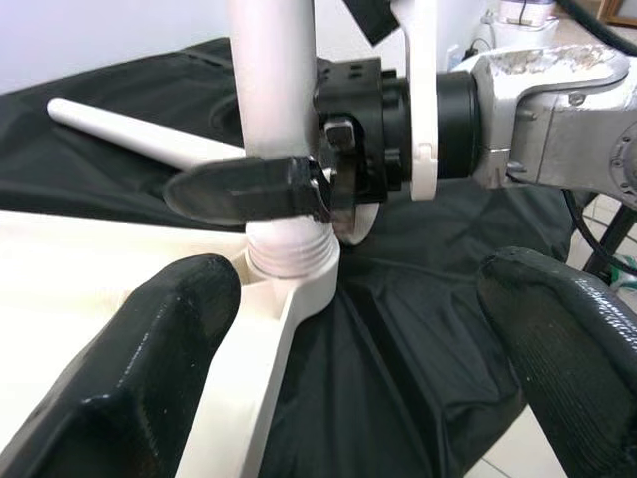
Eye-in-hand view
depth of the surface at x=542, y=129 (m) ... 0.15
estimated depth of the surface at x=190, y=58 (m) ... 0.50
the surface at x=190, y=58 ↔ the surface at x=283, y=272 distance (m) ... 0.43
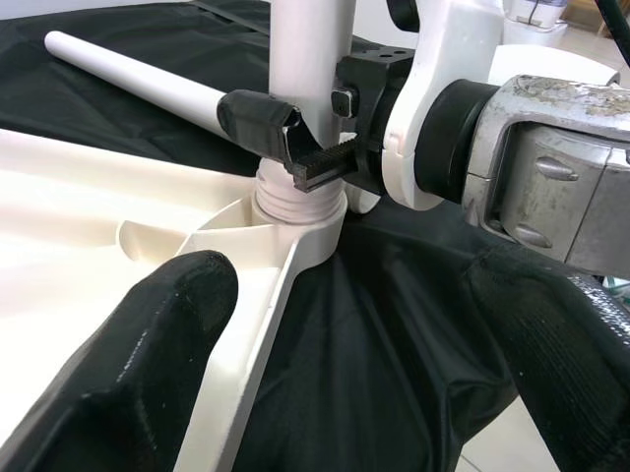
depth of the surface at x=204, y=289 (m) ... 0.08
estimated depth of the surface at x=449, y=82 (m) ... 0.12
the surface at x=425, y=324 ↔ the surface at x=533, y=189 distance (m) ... 0.09
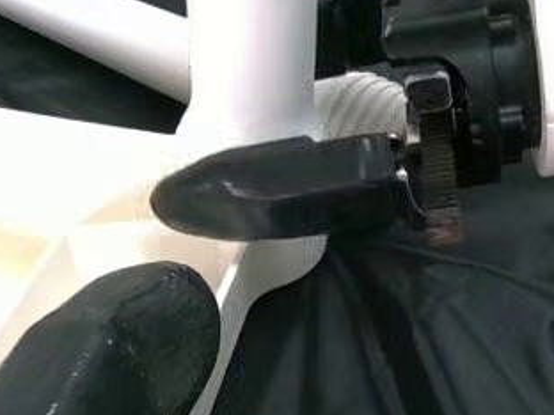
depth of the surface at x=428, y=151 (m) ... 0.16
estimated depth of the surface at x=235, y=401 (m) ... 0.17
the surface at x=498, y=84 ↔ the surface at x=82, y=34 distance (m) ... 0.16
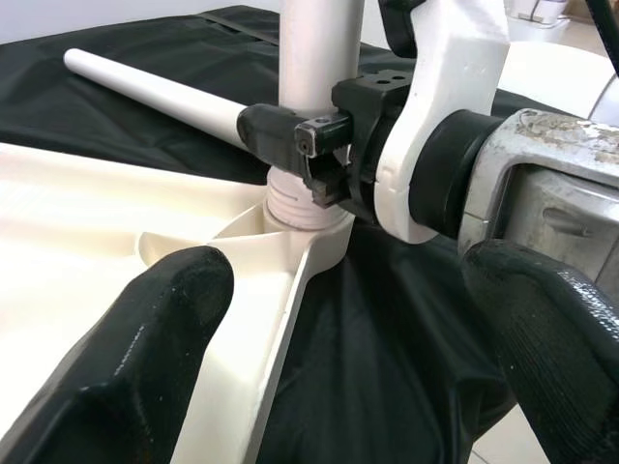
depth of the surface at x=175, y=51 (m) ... 0.39
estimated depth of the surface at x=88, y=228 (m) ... 0.18
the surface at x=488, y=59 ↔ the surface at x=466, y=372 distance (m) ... 0.12
